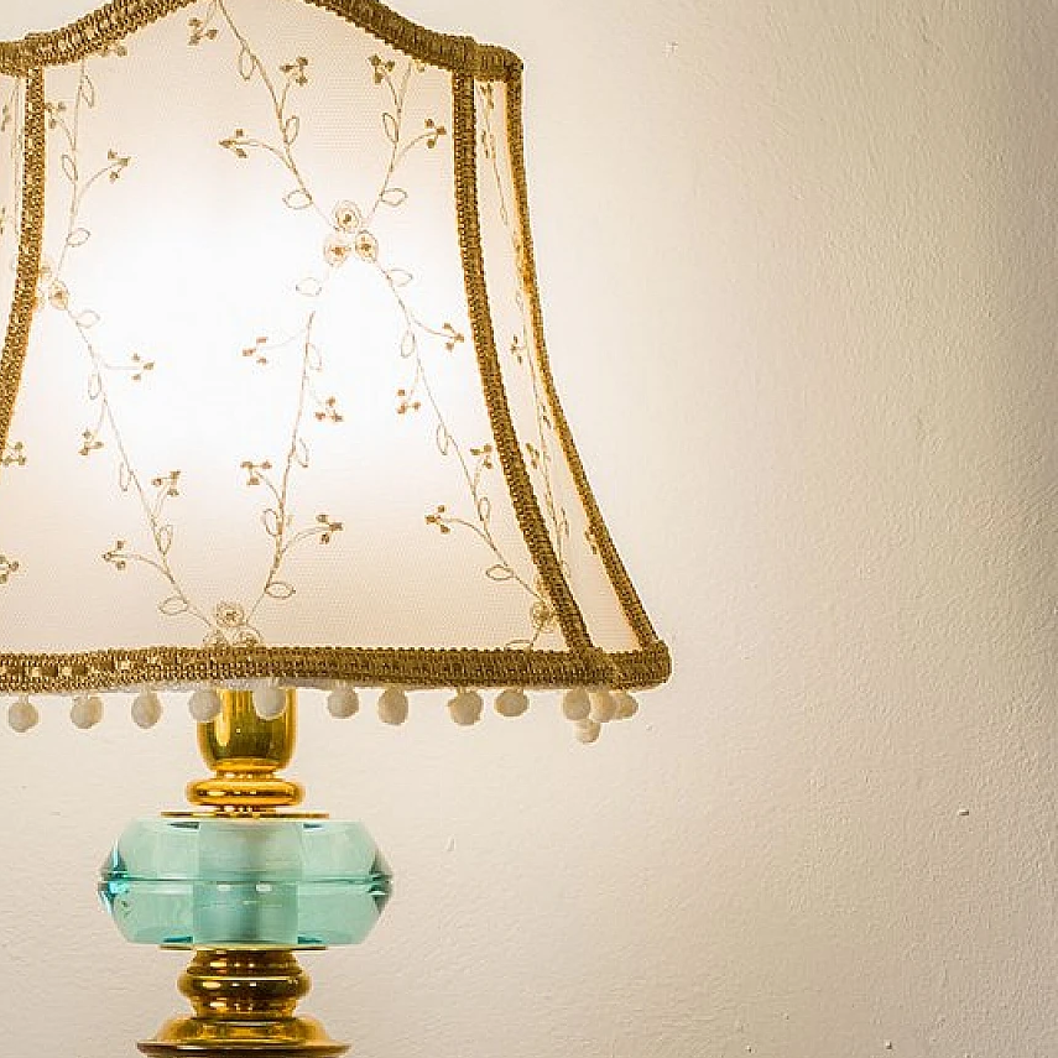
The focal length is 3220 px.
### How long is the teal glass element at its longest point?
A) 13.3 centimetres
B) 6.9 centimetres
B

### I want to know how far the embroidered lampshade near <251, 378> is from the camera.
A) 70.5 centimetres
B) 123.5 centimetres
A

